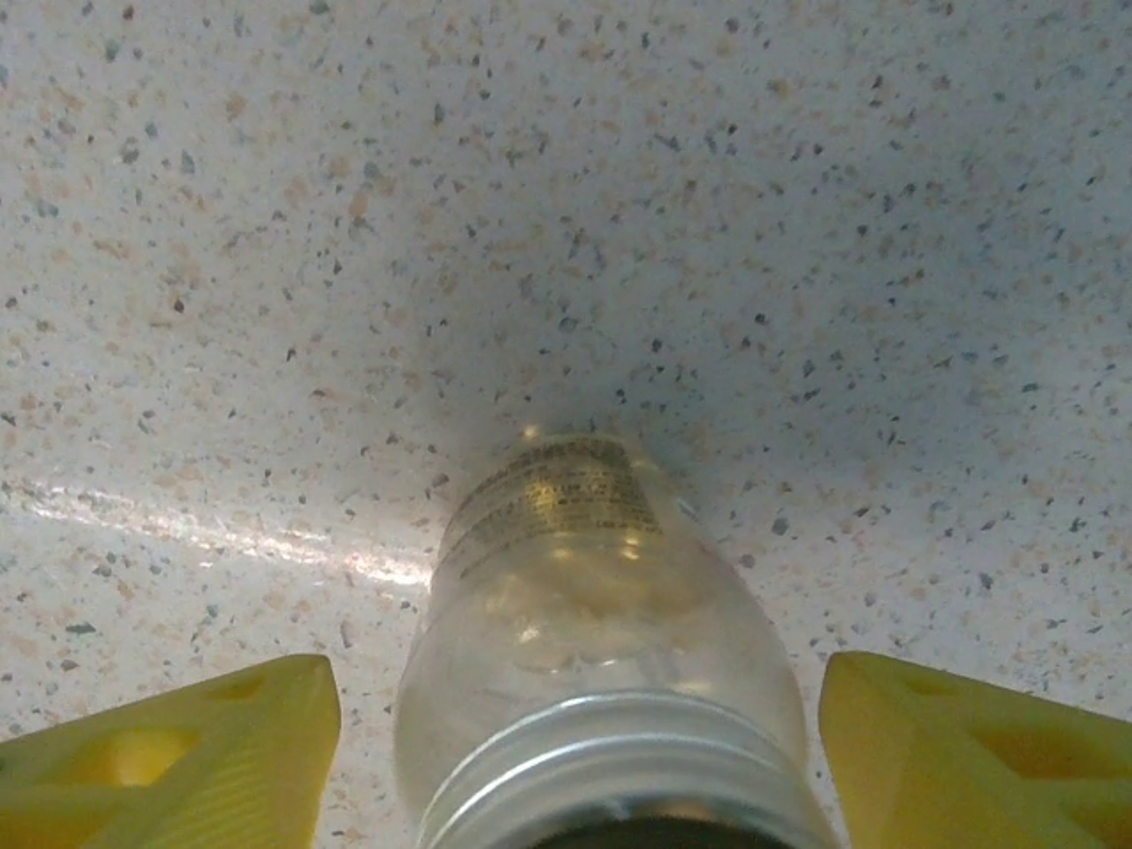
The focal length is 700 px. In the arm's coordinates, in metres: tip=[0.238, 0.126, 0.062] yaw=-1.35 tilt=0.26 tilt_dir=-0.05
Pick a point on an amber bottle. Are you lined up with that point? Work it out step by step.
Amber bottle: pixel (575, 584)
Where the gripper would land: (559, 549)
Gap right in the image ≈ -0.001 m
Gap up in the image ≈ 0.016 m, ignoring height (the point only appears below the landing spot because of the viewpoint)
Image right, in the arm's axes = (cos(yaw), sin(yaw)) = (cos(-1.35), sin(-1.35)) = (0.219, -0.976)
Image up, in the arm's axes = (-sin(yaw), cos(yaw)) = (0.976, 0.219)
Move = gap right × image right + gap up × image up = -0.001 × (0.219, -0.976) + 0.016 × (0.976, 0.219) = (0.015, 0.004) m
Goal = tip + move = (0.238, 0.126) + (0.015, 0.004) = (0.253, 0.130) m
Distance to move = √(0.015² + 0.004²) = 0.016 m
Lined up (within 0.02 m)? 0.016 < 0.02, so yes
